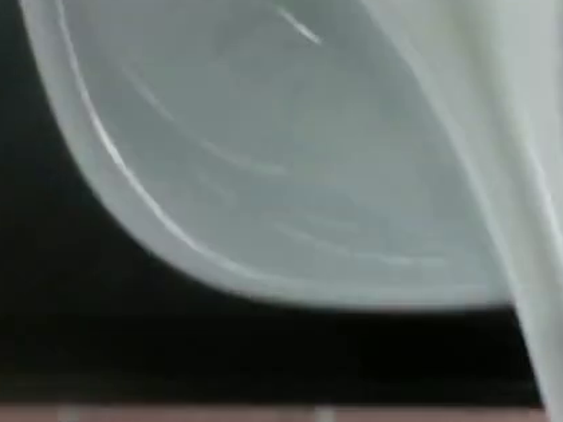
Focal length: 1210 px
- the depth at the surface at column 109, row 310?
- 0.214 meters
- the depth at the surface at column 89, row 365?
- 0.209 meters
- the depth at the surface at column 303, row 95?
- 0.191 meters
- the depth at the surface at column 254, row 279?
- 0.187 meters
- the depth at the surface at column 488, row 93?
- 0.184 meters
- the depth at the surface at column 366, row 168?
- 0.194 meters
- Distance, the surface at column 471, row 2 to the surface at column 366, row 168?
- 0.030 meters
